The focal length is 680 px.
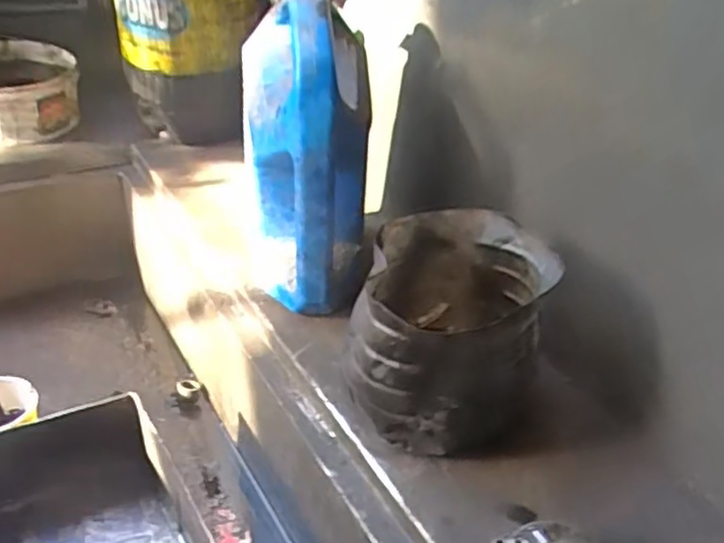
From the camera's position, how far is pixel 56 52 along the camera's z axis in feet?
3.592

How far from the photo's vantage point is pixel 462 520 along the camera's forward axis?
0.545 m

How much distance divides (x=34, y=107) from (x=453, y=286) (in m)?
0.677

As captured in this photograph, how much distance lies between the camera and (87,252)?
3.426ft

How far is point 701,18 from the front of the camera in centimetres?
52.2

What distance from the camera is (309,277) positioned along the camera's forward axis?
2.268 ft

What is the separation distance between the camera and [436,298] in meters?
0.675

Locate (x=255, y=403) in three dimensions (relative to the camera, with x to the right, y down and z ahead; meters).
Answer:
(-0.121, 0.149, 0.756)

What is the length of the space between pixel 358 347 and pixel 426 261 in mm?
117

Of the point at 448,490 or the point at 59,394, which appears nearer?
the point at 448,490

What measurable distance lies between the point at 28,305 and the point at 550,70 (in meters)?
0.796

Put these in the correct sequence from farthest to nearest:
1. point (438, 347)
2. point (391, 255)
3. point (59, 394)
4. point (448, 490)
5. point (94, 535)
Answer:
point (59, 394), point (94, 535), point (391, 255), point (448, 490), point (438, 347)

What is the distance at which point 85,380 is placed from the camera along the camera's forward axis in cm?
91.0

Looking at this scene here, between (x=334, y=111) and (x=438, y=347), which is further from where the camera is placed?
(x=334, y=111)

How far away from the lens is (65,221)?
1029 mm

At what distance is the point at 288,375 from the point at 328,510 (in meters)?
0.142

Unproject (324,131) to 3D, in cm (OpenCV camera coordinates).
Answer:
(-3.2, -11.4, 58.4)

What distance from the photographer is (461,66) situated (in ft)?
2.528

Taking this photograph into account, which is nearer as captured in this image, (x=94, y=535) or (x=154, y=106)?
(x=94, y=535)

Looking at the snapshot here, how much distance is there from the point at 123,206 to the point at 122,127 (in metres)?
0.148

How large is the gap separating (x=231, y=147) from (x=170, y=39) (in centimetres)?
17.4

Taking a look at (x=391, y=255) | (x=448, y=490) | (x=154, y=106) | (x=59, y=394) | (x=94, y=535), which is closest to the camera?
(x=448, y=490)

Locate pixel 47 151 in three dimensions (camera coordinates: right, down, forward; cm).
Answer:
(-46.3, -17.3, 100.9)
